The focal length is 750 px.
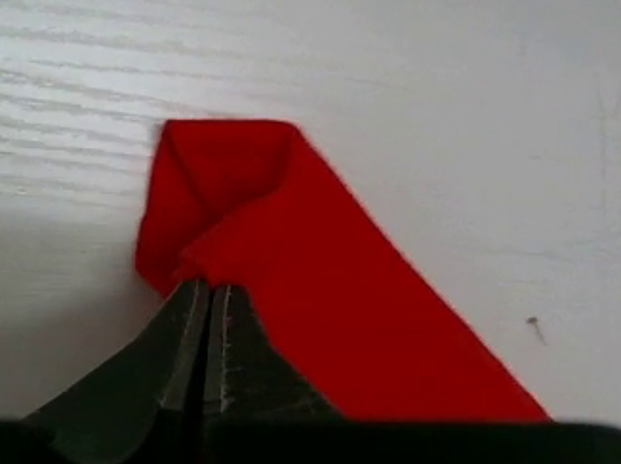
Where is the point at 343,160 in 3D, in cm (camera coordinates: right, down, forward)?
(0.9, -2.0, 20.8)

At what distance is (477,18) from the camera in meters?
0.225

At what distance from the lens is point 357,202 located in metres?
0.208

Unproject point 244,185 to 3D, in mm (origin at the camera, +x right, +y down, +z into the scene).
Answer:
(-17, -12, 191)

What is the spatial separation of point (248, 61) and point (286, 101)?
1.5 centimetres

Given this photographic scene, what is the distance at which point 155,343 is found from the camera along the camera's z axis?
0.352ft

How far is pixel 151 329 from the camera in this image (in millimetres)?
114

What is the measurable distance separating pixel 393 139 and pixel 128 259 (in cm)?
8.2

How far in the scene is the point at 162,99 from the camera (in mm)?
186

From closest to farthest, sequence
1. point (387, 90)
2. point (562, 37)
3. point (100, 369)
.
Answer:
point (100, 369)
point (387, 90)
point (562, 37)

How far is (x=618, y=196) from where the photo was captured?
251 millimetres

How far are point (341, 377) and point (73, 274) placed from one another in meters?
0.080

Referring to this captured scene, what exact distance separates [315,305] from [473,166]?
6.5cm

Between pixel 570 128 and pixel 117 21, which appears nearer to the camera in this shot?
pixel 117 21

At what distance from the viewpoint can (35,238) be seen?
17.4 cm

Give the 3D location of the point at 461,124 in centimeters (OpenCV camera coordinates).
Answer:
(4.4, -3.2, 22.4)

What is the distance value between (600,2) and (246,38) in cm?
12.2

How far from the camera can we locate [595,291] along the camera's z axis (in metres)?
0.248

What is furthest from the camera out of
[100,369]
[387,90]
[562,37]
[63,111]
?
[562,37]

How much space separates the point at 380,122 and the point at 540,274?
72mm

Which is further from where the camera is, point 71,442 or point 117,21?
point 117,21

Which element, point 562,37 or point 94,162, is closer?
point 94,162

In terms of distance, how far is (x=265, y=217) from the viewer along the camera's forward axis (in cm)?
19.2
